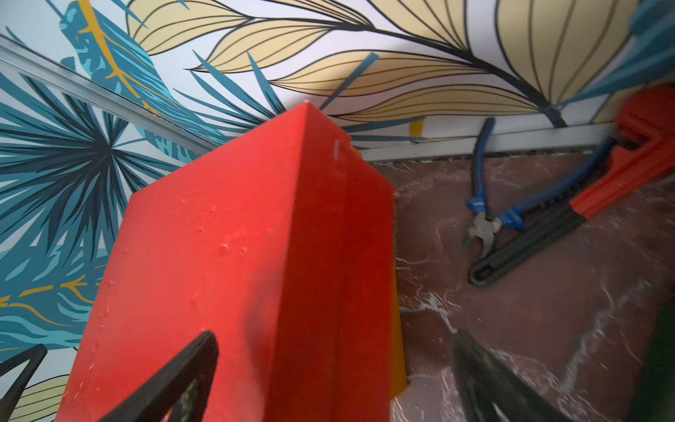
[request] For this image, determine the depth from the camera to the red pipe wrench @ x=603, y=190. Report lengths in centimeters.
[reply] 20.5
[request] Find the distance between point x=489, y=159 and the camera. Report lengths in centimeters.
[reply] 28.1
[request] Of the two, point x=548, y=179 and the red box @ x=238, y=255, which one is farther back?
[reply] point x=548, y=179
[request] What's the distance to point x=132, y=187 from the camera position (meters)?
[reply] 0.524
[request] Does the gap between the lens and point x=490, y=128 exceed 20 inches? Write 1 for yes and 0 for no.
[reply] 0
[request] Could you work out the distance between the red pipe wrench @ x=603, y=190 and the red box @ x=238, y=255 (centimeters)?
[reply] 30.0
